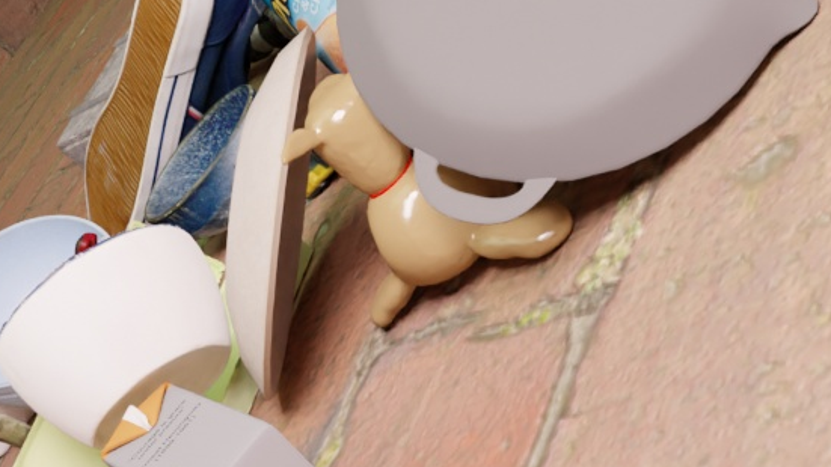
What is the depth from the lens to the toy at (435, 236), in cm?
63.0
